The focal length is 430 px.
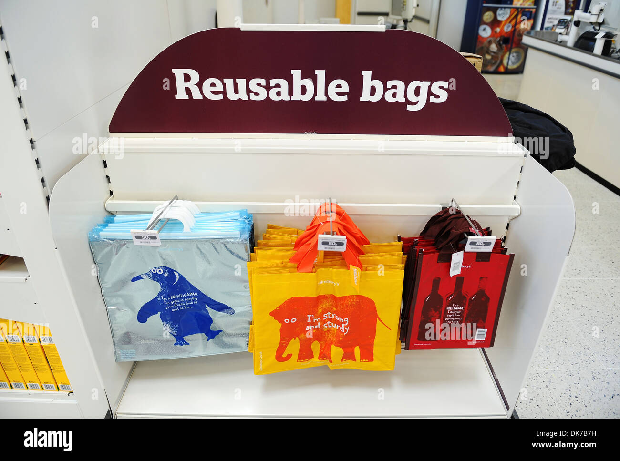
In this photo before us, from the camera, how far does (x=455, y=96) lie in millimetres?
1527

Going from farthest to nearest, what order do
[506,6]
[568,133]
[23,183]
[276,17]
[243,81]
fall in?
[506,6]
[276,17]
[568,133]
[243,81]
[23,183]

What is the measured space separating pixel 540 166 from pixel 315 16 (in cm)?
393

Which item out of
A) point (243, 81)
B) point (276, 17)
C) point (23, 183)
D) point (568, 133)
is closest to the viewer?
point (23, 183)

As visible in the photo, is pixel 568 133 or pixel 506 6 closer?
pixel 568 133

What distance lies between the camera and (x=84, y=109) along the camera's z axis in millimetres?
1496

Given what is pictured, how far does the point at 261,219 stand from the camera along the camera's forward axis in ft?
5.55

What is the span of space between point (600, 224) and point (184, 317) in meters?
3.40

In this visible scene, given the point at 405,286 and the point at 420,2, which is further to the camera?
the point at 420,2

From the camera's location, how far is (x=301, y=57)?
58.4 inches

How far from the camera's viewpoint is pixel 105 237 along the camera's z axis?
1.50 m

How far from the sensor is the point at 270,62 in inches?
58.5

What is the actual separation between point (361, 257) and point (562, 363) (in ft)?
4.69

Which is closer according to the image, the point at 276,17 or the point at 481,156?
the point at 481,156

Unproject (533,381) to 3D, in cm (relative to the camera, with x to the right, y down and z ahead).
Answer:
(110, 74, 209)

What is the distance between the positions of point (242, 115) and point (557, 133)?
1.30 meters

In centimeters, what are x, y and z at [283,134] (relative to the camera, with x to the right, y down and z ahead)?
(-10, -36, 160)

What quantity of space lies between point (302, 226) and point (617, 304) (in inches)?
84.5

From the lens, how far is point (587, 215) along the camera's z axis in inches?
142

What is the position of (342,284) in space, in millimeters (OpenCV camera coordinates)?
(115, 190, 1510)

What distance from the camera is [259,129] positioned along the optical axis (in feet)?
5.21

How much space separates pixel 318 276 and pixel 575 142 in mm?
4215

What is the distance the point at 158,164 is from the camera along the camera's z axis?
5.24 feet
